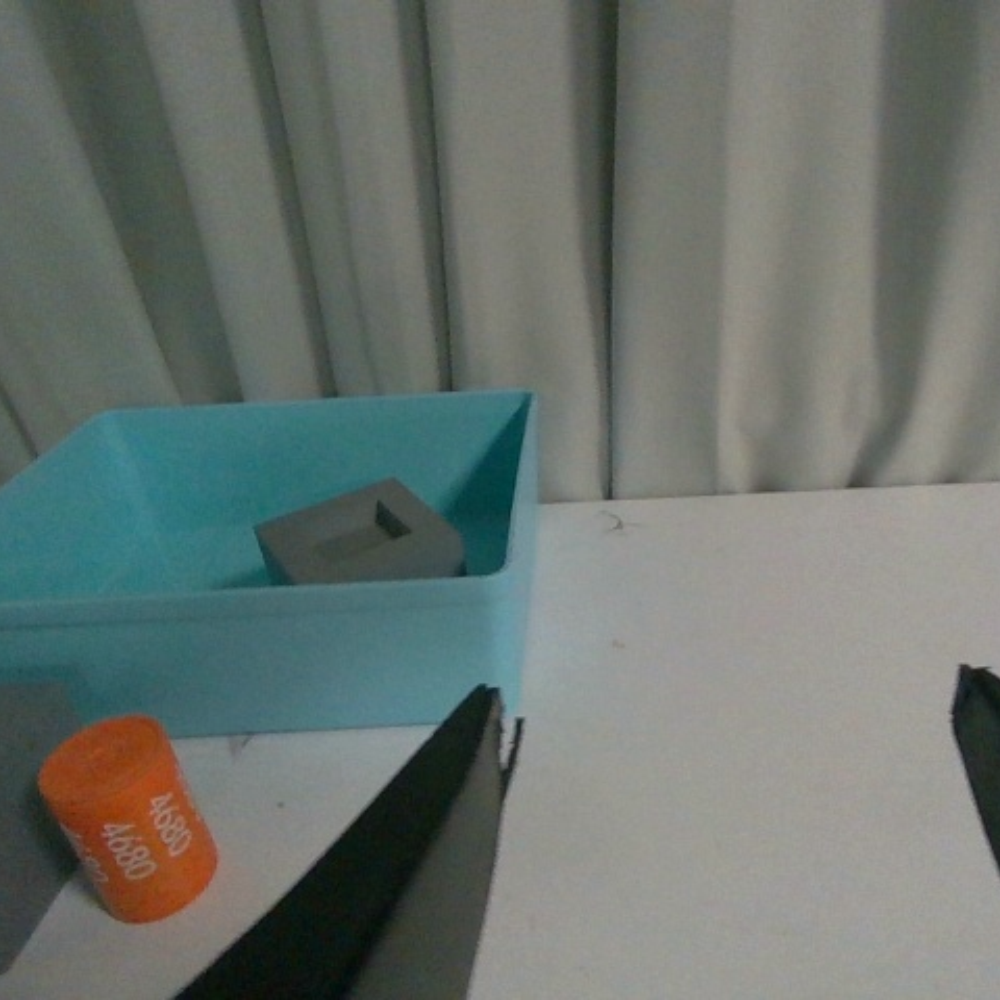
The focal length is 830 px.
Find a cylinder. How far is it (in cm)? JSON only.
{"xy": [132, 819], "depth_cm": 33.1}
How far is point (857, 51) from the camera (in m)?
0.49
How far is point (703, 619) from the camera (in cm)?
52.9
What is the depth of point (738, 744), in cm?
44.0
